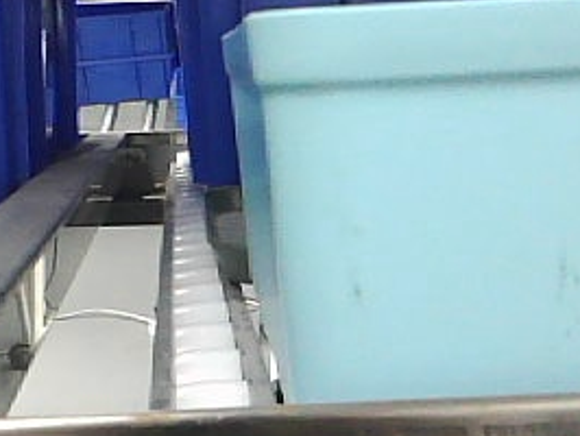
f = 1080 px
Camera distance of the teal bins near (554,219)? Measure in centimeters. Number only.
28.2

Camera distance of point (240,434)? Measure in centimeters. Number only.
24.4

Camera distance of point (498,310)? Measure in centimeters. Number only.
28.0

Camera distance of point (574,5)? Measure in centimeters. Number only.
26.5

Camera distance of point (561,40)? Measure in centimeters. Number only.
26.8

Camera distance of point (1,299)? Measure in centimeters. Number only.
43.7

